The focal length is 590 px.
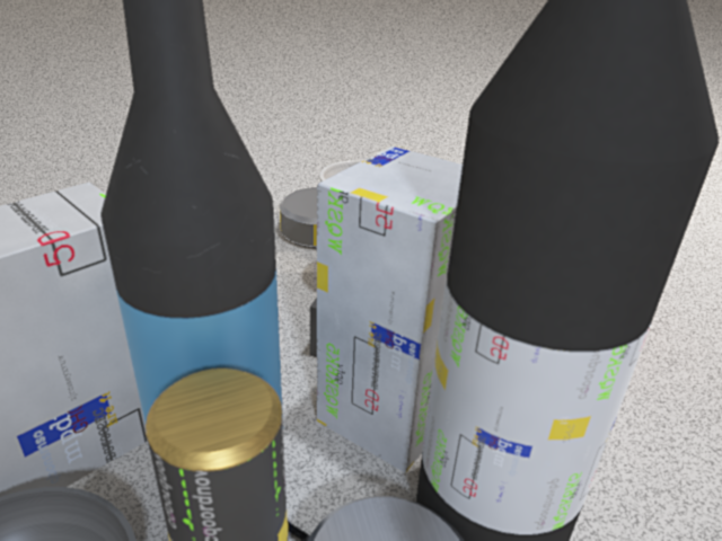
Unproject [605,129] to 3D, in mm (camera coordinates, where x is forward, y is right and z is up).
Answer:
(191, 77, 45)

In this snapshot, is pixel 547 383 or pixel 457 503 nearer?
pixel 547 383

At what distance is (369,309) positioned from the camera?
1.067 feet

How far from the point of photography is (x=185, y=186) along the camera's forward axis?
0.742 ft

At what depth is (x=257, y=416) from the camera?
0.733 feet

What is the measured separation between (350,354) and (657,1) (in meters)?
0.23

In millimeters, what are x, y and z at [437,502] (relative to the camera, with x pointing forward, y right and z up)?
(314, 40, -123)

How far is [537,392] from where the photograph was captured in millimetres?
245

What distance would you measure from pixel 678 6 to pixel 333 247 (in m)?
0.19

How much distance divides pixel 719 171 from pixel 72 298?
0.83 meters

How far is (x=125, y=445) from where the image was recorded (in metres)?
0.37

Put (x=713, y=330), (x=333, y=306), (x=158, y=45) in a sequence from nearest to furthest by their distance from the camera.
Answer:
(x=158, y=45), (x=333, y=306), (x=713, y=330)

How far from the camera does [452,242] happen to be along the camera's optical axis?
25.7 cm

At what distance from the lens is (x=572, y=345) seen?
0.756 ft

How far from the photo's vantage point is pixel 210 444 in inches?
8.29

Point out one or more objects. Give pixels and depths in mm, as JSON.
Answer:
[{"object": "box", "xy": [382, 296], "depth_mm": 315}]

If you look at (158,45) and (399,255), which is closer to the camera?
(158,45)

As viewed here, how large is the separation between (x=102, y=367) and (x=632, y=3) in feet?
1.01
